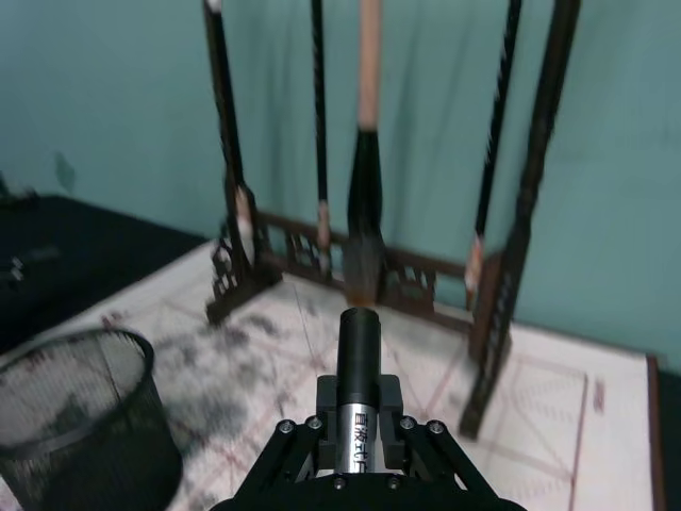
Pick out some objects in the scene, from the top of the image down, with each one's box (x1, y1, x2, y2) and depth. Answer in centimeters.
calligraphy brush: [343, 0, 384, 307]; 31.5 cm
calligraphy brush: [204, 0, 255, 266]; 36.9 cm
wooden brush stand: [204, 0, 580, 439]; 32.4 cm
white calligraphy felt mat: [41, 245, 653, 511]; 26.0 cm

